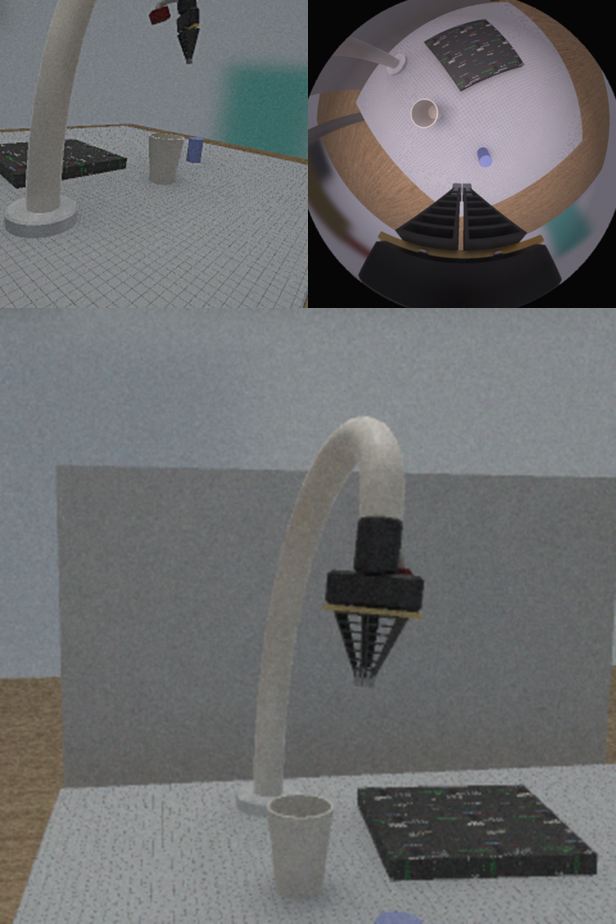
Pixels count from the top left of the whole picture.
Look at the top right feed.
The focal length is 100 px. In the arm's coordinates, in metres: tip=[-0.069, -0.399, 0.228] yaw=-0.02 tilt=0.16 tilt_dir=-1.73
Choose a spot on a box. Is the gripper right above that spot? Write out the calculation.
Box: at (473, 53)
Spot straight below the gripper: (464, 132)
Offset right in the image ≈ 0.025 m
Offset up in the image ≈ 0.264 m
Image right, in the arm's axes = (cos(yaw), sin(yaw)) = (cos(-0.02), sin(-0.02)) = (1.000, -0.020)
Image up, in the arm's axes = (-sin(yaw), cos(yaw)) = (0.020, 1.000)
Move = offset right × image right + offset up × image up = 0.025 × (1.000, -0.020) + 0.264 × (0.020, 1.000) = (0.030, 0.264) m
Target = tip + move = (-0.069, -0.399) + (0.030, 0.264) = (-0.039, -0.135) m
Length of the move = √(0.030² + 0.264²) = 0.266 m
Lined up (within 0.02 m)? 0.266 ≥ 0.02, so no
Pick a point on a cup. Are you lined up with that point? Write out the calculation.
Cup: at (425, 112)
Spot straight below the gripper: (464, 132)
Offset right in the image ≈ -0.123 m
Offset up in the image ≈ 0.069 m
Image right, in the arm's axes = (cos(yaw), sin(yaw)) = (cos(-0.02), sin(-0.02)) = (1.000, -0.020)
Image up, in the arm's axes = (-sin(yaw), cos(yaw)) = (0.020, 1.000)
Move = offset right × image right + offset up × image up = -0.123 × (1.000, -0.020) + 0.069 × (0.020, 1.000) = (-0.122, 0.071) m
Target = tip + move = (-0.069, -0.399) + (-0.122, 0.071) = (-0.191, -0.328) m
Length of the move = √((-0.122)² + 0.071²) = 0.141 m
Lined up (within 0.02 m)? 0.141 ≥ 0.02, so no
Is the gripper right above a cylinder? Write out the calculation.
Cylinder: at (484, 157)
Spot straight below the gripper: (464, 132)
Offset right in the image ≈ 0.059 m
Offset up in the image ≈ -0.059 m
Image right, in the arm's axes = (cos(yaw), sin(yaw)) = (cos(-0.02), sin(-0.02)) = (1.000, -0.020)
Image up, in the arm's axes = (-sin(yaw), cos(yaw)) = (0.020, 1.000)
Move = offset right × image right + offset up × image up = 0.059 × (1.000, -0.020) + (-0.059) × (0.020, 1.000) = (0.058, -0.060) m
Target = tip + move = (-0.069, -0.399) + (0.058, -0.060) = (-0.011, -0.459) m
Length of the move = √(0.058² + (-0.060)²) = 0.083 m
Lined up (within 0.02 m)? 0.083 ≥ 0.02, so no
